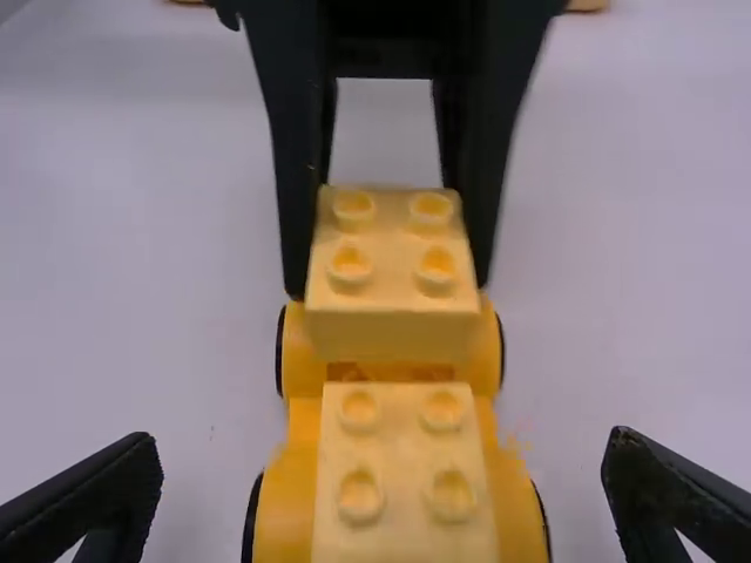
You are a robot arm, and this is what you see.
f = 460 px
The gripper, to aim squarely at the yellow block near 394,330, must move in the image up.
